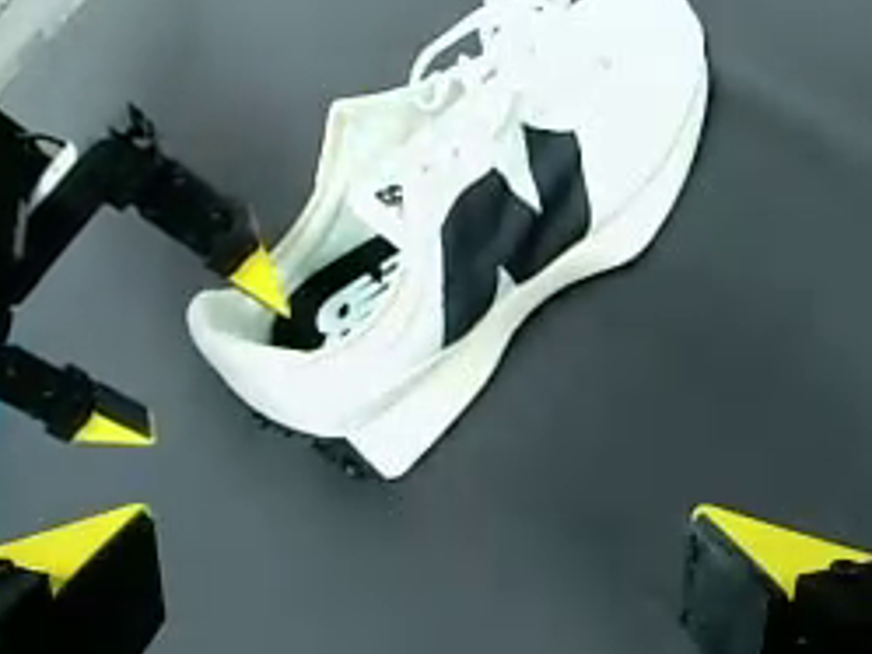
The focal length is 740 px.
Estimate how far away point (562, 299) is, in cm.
34.9
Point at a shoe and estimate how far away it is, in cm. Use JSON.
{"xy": [481, 187], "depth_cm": 30.0}
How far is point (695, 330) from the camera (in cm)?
30.9
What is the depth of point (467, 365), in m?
0.33
